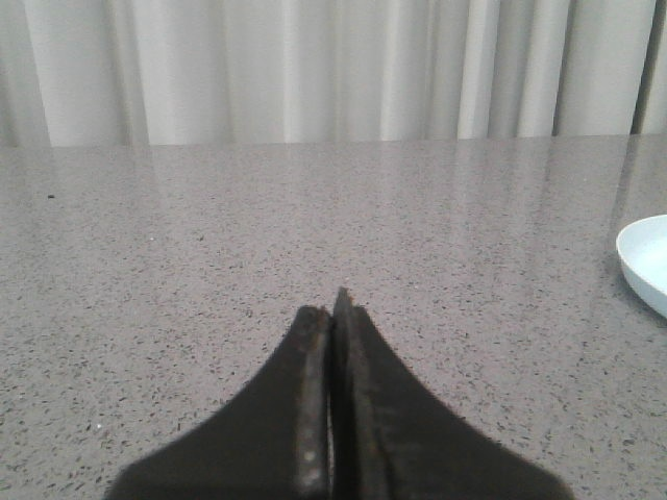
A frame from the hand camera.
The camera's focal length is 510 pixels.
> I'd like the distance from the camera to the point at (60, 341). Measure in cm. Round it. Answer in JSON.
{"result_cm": 27}
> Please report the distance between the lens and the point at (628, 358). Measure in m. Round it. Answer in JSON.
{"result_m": 0.25}
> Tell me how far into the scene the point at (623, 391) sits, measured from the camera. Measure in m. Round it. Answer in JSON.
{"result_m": 0.23}
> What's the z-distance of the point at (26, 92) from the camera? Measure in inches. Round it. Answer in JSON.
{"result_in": 26}
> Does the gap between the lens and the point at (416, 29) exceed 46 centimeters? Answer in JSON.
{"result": true}
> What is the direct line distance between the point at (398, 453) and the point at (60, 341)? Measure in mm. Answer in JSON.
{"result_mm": 258}
